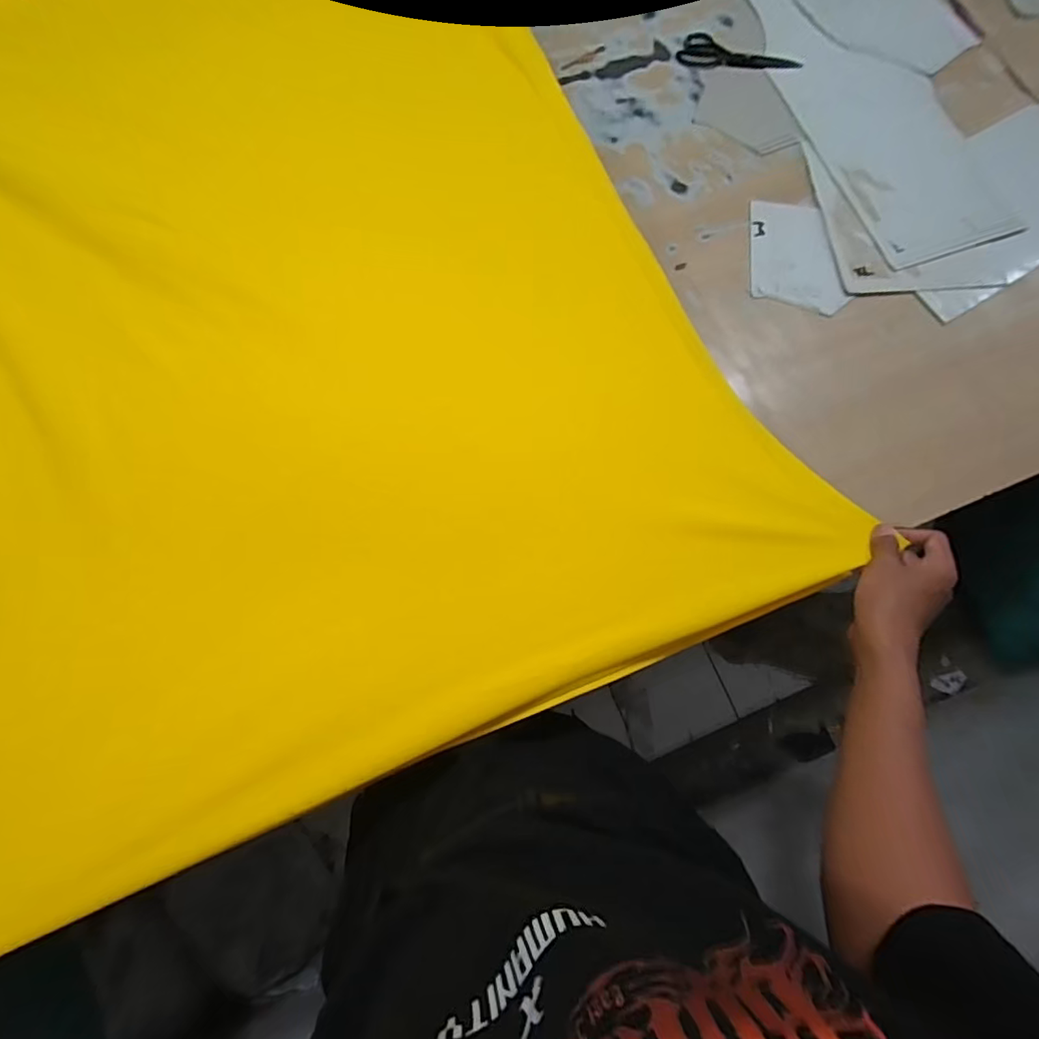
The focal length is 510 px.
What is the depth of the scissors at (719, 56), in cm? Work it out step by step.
Edges: (675, 60), (801, 63)
True size parallel to the image plane ≈ 22.6 cm
Apparent size = sqrt((801 - 675)^2 + (63 - 60)^2) = 126 px
Distance from the camera = focal length * true size / apparent size = 510 * 22.6 / 126 = 91.5 cm
